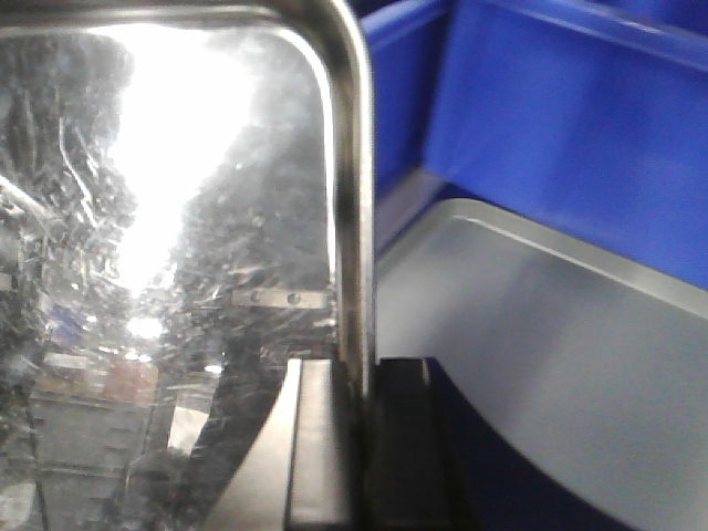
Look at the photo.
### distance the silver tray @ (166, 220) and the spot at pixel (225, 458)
roughly 64 mm

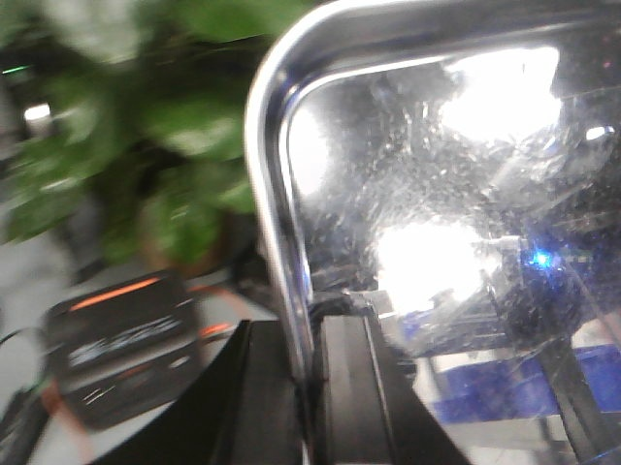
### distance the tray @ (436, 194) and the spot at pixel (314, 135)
roughly 39 mm

